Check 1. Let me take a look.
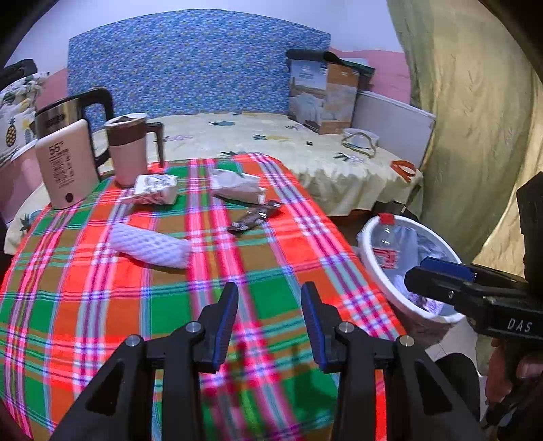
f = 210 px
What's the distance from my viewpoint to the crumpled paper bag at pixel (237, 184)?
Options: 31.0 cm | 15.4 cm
31.0 cm
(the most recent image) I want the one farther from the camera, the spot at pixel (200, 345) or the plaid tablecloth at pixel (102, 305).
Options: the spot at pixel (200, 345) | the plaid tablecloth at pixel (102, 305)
the plaid tablecloth at pixel (102, 305)
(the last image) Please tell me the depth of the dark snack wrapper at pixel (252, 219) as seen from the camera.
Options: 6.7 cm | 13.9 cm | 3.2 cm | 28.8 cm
28.8 cm
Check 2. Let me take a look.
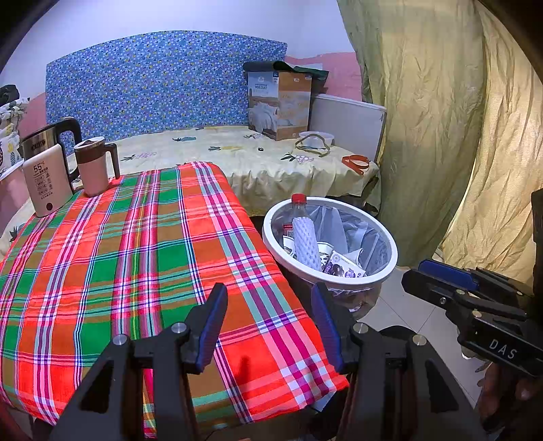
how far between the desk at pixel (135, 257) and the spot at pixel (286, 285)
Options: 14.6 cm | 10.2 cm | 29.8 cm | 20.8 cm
20.8 cm
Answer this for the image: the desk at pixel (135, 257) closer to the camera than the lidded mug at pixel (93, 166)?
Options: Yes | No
Yes
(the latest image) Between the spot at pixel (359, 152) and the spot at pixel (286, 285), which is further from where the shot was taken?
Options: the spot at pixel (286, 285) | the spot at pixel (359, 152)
the spot at pixel (359, 152)
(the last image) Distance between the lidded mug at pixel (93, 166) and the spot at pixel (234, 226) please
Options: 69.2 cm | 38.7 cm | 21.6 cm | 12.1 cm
38.7 cm
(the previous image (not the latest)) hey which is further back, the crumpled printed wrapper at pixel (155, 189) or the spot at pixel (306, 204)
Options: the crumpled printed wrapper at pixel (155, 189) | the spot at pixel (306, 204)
the spot at pixel (306, 204)
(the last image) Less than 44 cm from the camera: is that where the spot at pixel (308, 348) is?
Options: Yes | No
Yes
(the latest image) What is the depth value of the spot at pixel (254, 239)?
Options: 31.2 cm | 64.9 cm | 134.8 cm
31.2 cm
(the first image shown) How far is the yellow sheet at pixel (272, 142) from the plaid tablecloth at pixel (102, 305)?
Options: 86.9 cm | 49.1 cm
86.9 cm
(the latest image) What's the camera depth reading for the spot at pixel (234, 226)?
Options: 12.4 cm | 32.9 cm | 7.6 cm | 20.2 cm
32.9 cm
